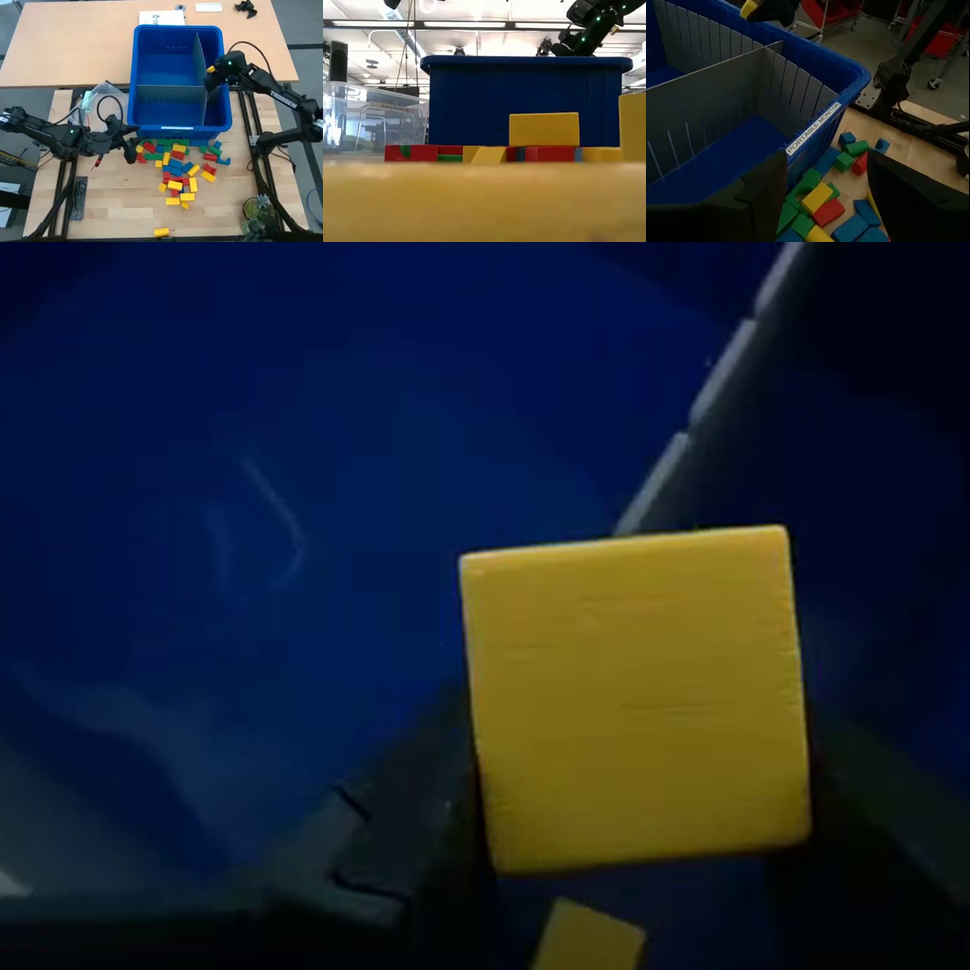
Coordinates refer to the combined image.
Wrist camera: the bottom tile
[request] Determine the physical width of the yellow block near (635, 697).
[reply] 3.1 cm wide.
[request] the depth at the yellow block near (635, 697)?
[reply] Estimated at 8.6 cm.
